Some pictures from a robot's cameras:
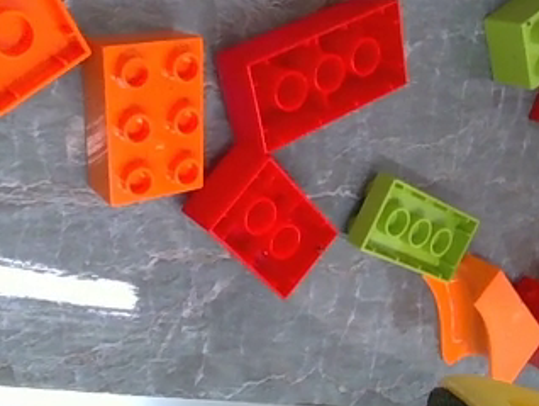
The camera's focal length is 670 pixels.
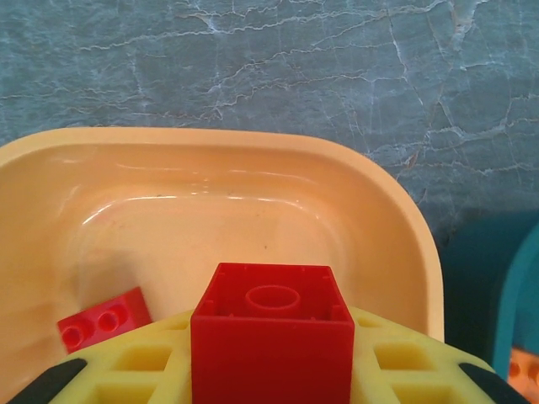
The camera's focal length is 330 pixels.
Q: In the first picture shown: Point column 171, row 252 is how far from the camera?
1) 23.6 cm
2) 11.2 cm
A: 1)
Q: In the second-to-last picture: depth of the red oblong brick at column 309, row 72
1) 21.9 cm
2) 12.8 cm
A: 1)
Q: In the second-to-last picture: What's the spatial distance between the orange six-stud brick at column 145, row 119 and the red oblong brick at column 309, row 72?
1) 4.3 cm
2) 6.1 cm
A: 2)
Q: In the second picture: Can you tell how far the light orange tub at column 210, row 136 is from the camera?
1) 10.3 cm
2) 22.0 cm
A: 1)
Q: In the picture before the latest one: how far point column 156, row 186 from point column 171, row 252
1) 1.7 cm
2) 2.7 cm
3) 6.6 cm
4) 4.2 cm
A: 4)
